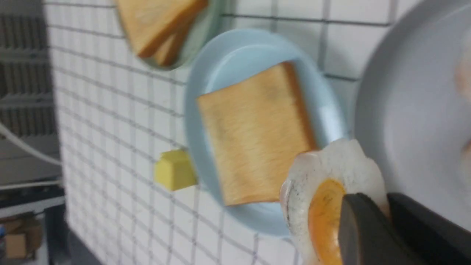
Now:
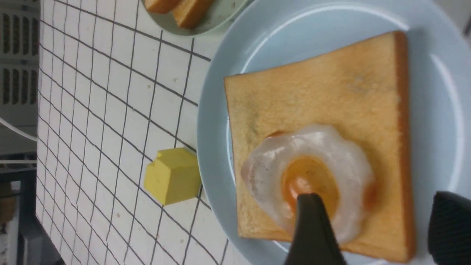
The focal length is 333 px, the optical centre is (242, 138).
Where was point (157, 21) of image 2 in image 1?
[146, 63]
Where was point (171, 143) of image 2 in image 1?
[170, 148]
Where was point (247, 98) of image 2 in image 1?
[213, 109]
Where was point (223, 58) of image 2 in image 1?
[194, 84]
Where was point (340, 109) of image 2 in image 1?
[265, 109]
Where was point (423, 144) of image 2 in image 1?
[315, 123]
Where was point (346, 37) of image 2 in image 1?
[264, 63]
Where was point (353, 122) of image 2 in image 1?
[273, 116]
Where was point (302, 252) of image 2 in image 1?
on the gripper
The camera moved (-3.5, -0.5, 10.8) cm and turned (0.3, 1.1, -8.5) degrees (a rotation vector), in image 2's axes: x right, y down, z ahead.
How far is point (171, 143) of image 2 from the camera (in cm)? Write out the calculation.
Match in image 1: (170, 148)
Lens distortion: small
With the camera's turn undone = (170, 148) rotated by (-0.3, -1.1, 8.5) degrees = (162, 139)
Parallax in x = 162 - 171 = -9 px, too small to triangulate
Depth by eye ≈ 32.4 cm
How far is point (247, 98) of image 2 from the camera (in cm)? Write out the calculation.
Match in image 1: (213, 109)
Lens distortion: small
With the camera's turn undone = (213, 109) rotated by (-0.3, -1.1, 8.5) degrees = (211, 106)
Parallax in x = 211 - 247 = -36 px
Pixels from centre = 211 - 242 = -31 px
Depth = (focal length * move right - pixels from centre * move ahead) / parallax = (333 * (-3.5) - (-31) * 10.8) / (-36) = (-1165.5 - (-334.8)) / (-36) = -830.7 / (-36) = 23.1 cm
